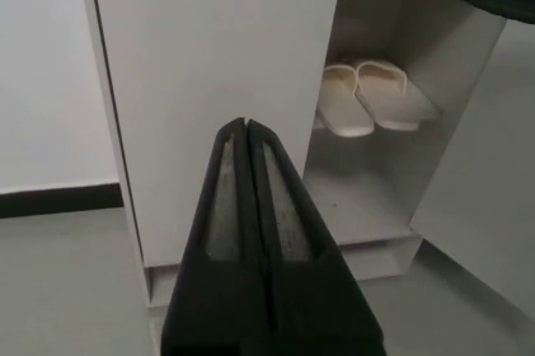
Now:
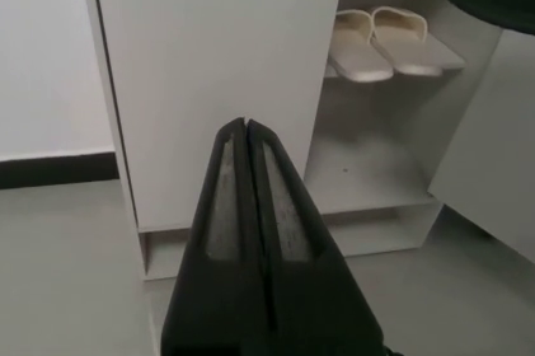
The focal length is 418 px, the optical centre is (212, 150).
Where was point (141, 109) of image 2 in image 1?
[148, 168]
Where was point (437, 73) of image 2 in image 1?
[414, 127]
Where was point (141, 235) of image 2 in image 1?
[145, 267]
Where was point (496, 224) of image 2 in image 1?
[469, 261]
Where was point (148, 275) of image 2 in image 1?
[152, 303]
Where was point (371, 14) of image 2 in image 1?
[356, 69]
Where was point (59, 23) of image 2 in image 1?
[69, 71]
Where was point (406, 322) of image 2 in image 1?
[388, 347]
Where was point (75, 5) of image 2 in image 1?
[85, 56]
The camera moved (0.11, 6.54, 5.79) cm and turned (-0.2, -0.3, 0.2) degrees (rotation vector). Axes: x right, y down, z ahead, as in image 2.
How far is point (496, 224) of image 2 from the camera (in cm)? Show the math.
In image 1: (469, 261)
Lens distortion: small
With the camera's turn undone = (469, 261) rotated by (0.2, 0.3, -0.2) degrees = (472, 259)
Parallax in y = 259 − 224 = 35 px
Pixels from centre = 259 − 150 = 109 px
Depth = (focal length × move down − pixels from centre × move ahead) ÷ parallax = (418 × 6.54 − 109 × 5.79) ÷ 35 = (2733.72 − 631.11) ÷ 35 = 2102.61 ÷ 35 = 60.1 cm
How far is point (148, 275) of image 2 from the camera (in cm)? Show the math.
In image 1: (152, 303)
Lens distortion: small
With the camera's turn undone = (152, 303) rotated by (0.2, 0.3, -0.2) degrees = (155, 301)
Parallax in y = 301 − 275 = 26 px
Pixels from centre = 301 − 150 = 151 px
Depth = (focal length × move down − pixels from centre × move ahead) ÷ parallax = (418 × 6.54 − 151 × 5.79) ÷ 26 = (2733.72 − 874.29) ÷ 26 = 1859.43 ÷ 26 = 71.5 cm
